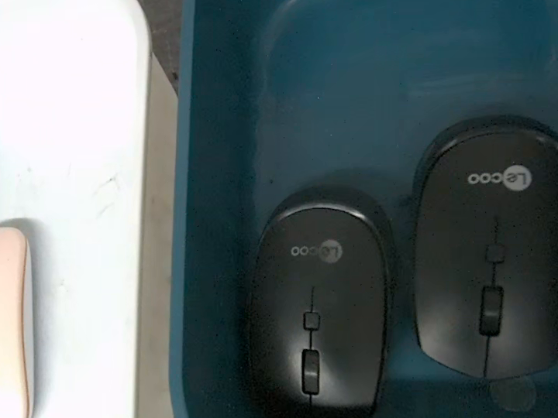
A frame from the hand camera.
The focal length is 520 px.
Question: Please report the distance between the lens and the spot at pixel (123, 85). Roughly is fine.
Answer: 28 centimetres

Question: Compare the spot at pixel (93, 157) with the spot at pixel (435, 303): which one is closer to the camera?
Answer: the spot at pixel (435, 303)

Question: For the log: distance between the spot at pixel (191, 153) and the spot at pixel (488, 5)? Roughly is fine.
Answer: 15 centimetres

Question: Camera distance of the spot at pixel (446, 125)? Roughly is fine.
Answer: 25 centimetres

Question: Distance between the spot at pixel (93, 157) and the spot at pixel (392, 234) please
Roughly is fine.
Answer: 16 centimetres

